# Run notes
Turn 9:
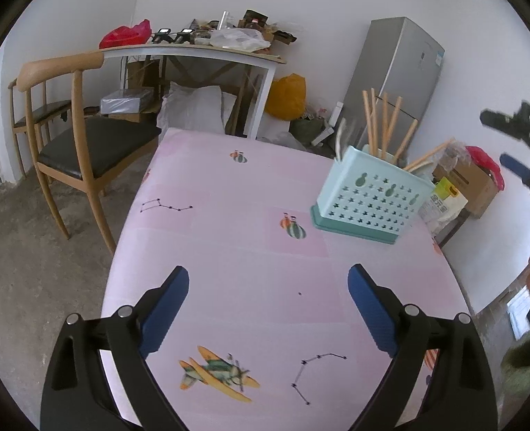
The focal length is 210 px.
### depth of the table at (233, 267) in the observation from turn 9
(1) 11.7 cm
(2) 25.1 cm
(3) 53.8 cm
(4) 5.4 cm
2

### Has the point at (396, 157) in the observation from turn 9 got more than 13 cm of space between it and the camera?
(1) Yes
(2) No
1

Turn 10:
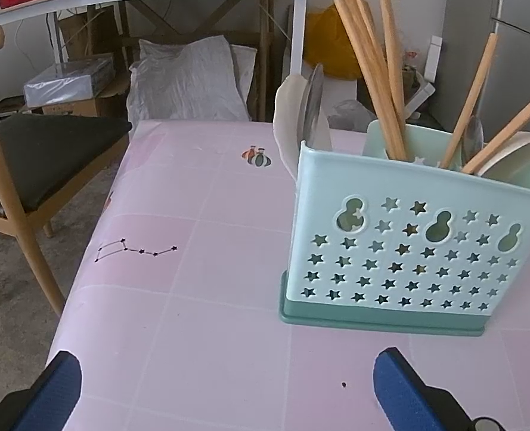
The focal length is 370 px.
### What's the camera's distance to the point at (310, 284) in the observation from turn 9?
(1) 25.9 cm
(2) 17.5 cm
1

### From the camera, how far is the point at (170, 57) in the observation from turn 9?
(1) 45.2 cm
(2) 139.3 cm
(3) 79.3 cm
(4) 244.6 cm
2

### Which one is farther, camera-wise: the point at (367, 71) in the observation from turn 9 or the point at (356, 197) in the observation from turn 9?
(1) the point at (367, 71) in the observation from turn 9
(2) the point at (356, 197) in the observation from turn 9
1

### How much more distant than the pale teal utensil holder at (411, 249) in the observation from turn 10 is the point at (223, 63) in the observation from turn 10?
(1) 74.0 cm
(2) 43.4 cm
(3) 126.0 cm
3

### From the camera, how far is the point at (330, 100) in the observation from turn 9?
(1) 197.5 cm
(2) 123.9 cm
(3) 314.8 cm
1

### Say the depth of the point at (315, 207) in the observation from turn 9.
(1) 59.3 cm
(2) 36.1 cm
2

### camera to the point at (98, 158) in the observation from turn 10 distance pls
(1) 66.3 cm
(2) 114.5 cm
1

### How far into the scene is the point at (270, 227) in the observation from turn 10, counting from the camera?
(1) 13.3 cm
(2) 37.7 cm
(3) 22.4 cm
2

